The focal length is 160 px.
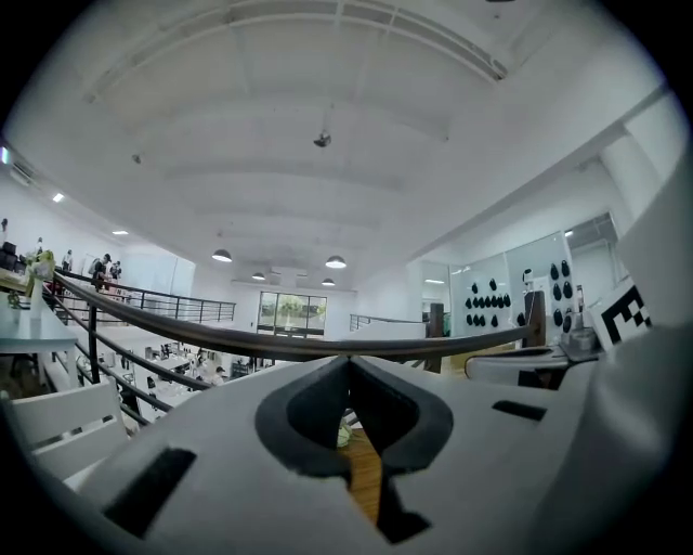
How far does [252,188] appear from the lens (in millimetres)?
2974

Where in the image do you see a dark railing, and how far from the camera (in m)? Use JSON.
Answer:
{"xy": [217, 337], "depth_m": 0.448}

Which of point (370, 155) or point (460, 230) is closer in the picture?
point (460, 230)

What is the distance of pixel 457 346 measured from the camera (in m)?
0.600

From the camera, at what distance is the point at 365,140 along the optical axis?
7.007 ft

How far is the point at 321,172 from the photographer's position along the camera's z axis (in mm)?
2795

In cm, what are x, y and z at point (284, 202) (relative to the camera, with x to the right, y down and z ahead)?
(-142.9, -171.5, 346.6)

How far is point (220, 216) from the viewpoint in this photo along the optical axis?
3.530 m

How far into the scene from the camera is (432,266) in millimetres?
3656

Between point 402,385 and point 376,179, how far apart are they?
353.2 cm

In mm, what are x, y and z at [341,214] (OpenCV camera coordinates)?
(-103, -1545, 3915)

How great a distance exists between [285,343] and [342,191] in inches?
134.79

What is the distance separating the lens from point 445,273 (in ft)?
11.895

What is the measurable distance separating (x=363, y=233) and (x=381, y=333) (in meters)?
3.177

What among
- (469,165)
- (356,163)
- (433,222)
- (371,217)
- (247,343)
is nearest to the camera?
(247,343)

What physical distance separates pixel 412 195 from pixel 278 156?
255.9 cm

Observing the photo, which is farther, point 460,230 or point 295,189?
point 295,189

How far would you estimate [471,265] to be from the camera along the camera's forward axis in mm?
3381
